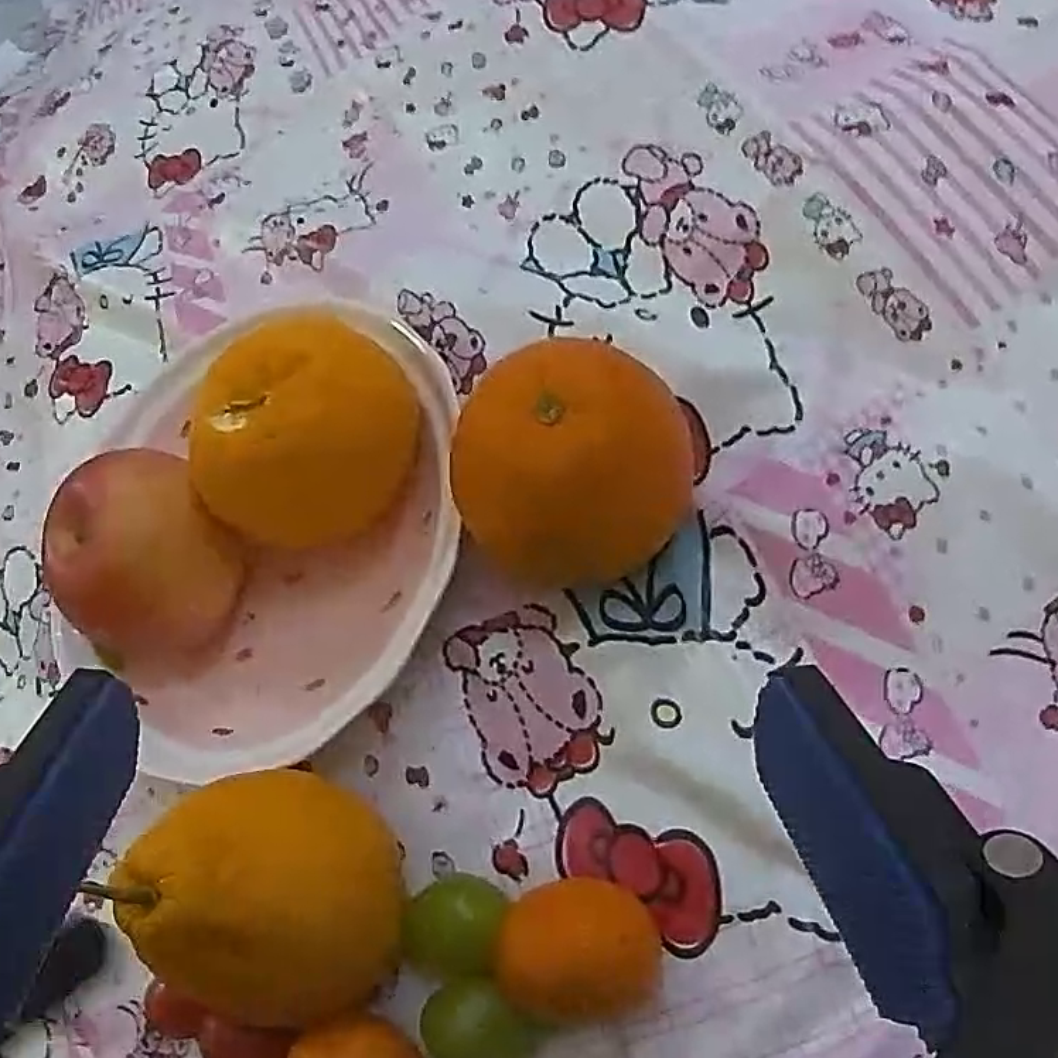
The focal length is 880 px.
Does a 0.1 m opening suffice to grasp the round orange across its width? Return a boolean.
True
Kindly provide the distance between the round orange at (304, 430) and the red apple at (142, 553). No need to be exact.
0.08 m.
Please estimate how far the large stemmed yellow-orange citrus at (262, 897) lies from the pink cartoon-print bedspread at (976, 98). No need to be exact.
0.34 m.
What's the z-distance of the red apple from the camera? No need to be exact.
0.29 m.
